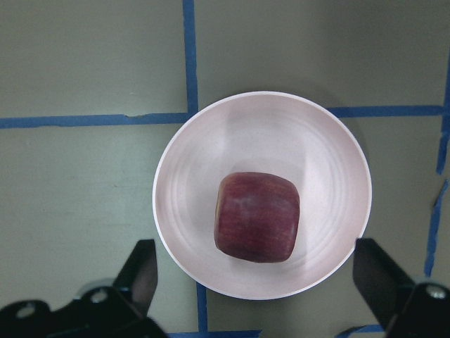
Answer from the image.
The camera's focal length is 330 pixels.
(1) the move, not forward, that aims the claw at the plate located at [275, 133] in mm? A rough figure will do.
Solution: Right: 27 millimeters and up: 39 millimeters.
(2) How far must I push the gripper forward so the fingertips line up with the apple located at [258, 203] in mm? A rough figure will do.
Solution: Around 88 millimeters.
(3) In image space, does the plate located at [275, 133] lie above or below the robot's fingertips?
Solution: Above.
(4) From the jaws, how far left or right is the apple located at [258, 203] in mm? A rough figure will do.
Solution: Right: 7 millimeters.
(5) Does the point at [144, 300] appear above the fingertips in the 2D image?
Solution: No.
